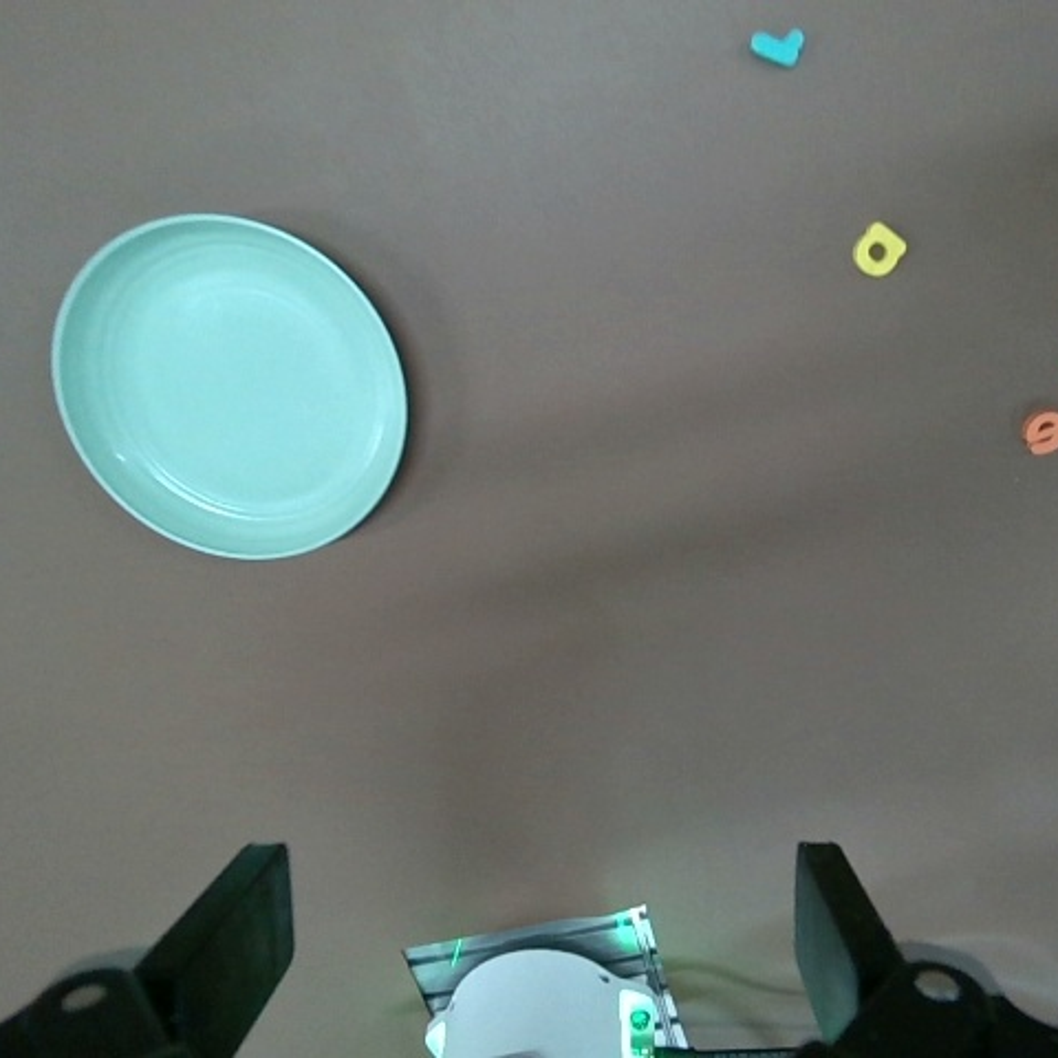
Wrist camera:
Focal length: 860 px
To fit around the green plate seen at (232, 395), the fingers should spread 20 centimeters.
